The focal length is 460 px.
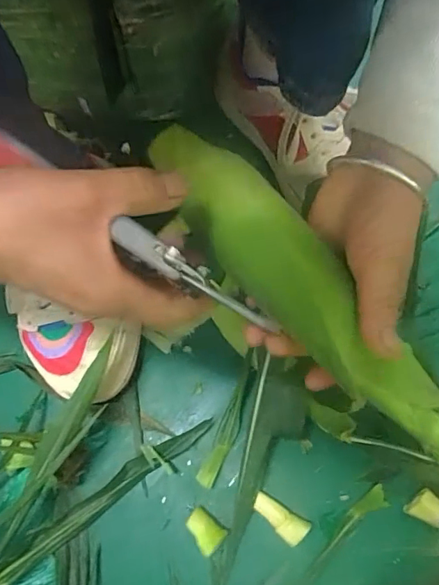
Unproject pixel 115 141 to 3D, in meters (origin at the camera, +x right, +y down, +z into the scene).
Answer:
(-0.103, -0.151, 0.532)

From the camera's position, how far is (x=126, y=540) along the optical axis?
0.404m

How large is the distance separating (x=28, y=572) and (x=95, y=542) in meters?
0.058

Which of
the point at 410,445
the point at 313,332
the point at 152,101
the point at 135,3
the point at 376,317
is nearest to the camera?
the point at 376,317

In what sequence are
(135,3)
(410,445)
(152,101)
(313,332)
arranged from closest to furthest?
(313,332) < (410,445) < (135,3) < (152,101)

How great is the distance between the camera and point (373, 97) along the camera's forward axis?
0.280m

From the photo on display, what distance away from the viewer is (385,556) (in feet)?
1.223

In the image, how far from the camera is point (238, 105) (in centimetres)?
49.0

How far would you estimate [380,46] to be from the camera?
27.6cm

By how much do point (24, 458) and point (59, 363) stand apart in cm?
9.2

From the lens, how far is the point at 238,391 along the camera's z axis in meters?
0.425

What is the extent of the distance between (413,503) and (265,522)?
136 mm

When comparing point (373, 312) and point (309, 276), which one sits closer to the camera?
point (373, 312)

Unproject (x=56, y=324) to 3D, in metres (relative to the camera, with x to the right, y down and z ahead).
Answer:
(-0.140, 0.031, 0.426)

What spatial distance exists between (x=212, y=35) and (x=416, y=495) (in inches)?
18.64

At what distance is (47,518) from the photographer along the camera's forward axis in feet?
1.353

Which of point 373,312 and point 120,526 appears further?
point 120,526

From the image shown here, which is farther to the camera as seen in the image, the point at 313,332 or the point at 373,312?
the point at 313,332

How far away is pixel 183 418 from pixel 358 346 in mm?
238

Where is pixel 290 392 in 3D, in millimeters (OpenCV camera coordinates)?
(63, 90, 395)

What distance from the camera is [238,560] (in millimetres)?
387

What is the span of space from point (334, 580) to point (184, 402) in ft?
0.701

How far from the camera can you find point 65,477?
406 mm
